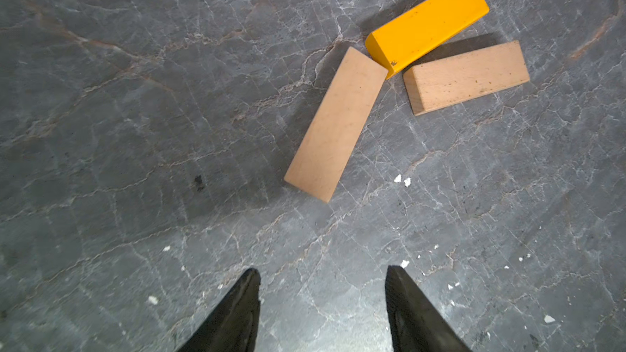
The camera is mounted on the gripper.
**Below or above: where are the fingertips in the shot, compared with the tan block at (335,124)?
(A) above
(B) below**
(B)

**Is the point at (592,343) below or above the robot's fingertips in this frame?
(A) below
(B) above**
(A)

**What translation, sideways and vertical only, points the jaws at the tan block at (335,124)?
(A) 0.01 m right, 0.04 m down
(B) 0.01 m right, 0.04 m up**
(B)

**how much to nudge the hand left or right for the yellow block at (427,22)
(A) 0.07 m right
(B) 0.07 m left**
(A)

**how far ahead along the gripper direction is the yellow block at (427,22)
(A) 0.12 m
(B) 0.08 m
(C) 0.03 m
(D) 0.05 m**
(A)

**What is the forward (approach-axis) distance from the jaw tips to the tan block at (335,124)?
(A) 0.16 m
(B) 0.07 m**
(B)

